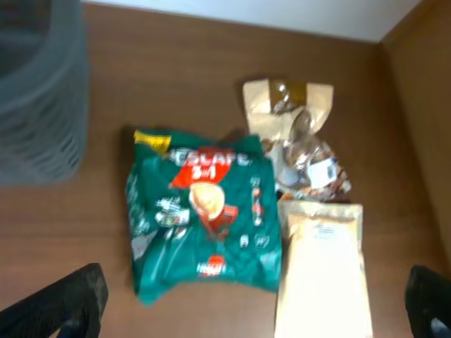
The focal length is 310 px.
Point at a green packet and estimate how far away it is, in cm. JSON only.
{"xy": [201, 193], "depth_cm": 41.1}
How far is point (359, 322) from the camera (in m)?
0.473
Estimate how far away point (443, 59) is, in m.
0.589
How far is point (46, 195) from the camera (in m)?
0.407
